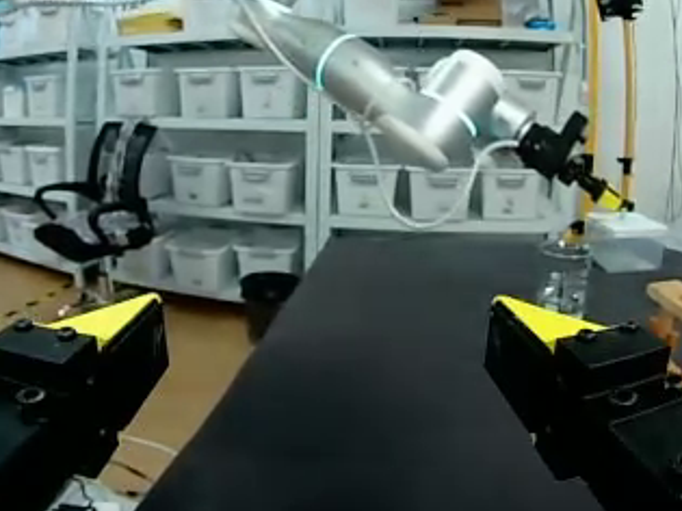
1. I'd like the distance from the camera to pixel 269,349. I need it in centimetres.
around 42.7 cm
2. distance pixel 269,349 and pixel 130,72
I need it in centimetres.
around 200.7 cm
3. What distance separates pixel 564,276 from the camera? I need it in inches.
around 17.2 in
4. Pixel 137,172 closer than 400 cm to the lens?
yes
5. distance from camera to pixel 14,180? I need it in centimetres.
around 228.5 cm
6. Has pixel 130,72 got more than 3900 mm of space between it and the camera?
no
